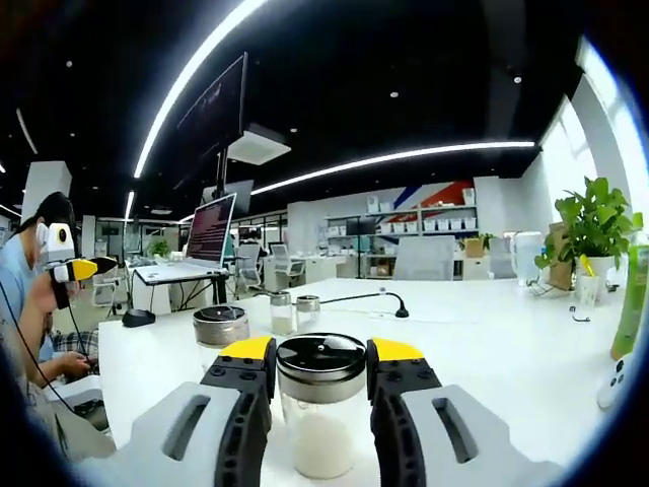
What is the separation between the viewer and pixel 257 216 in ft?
18.331

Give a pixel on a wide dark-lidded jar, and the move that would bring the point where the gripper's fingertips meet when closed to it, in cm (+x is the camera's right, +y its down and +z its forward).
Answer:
(220, 327), offset (-10.0, 1.9, 3.3)

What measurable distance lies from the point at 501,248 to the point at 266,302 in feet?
6.908

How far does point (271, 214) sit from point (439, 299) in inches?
211.39

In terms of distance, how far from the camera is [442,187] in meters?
4.551

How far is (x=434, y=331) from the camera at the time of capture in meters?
0.377

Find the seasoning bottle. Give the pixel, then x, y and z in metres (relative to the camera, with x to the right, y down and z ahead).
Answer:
[320,377], at (-0.001, 0.059, 0.079)

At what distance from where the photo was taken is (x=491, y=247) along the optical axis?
161.6 cm

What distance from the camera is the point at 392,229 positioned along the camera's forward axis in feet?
16.868

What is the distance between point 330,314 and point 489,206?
197.30 inches

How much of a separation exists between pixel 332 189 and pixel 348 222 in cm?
177.4

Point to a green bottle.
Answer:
(633,299)

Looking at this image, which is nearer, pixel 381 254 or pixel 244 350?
pixel 244 350

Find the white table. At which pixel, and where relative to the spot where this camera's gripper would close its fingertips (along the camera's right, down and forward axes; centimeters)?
[487,335], offset (31.1, 12.7, 16.9)

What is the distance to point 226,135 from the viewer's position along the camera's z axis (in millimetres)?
530

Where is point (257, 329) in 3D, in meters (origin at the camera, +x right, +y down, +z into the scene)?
(-0.149, 0.197, 0.441)

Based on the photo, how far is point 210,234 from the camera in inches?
26.36

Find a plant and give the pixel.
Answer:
(593, 228)

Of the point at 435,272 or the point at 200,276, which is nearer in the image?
the point at 200,276

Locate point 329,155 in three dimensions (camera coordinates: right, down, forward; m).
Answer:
(0.129, -1.753, 4.081)

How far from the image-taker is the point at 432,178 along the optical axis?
4.733 meters

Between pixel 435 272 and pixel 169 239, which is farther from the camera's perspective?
pixel 169 239
